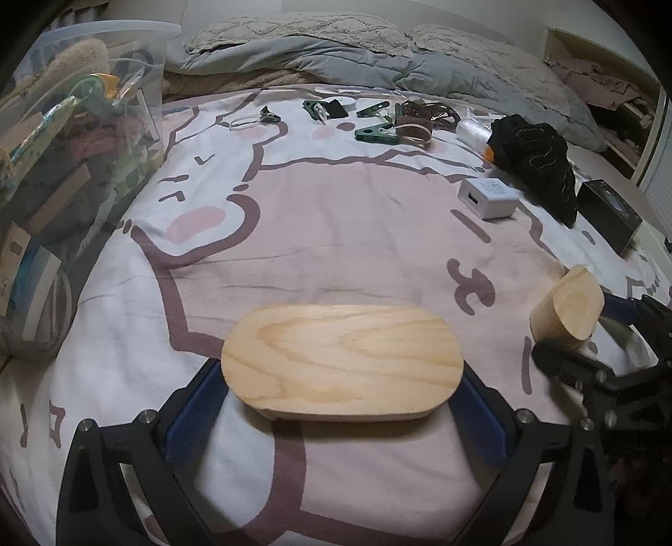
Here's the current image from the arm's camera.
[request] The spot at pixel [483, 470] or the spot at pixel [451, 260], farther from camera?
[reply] spot at pixel [451, 260]
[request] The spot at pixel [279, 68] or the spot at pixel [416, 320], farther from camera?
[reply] spot at pixel [279, 68]
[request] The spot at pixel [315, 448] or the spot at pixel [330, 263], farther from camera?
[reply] spot at pixel [330, 263]
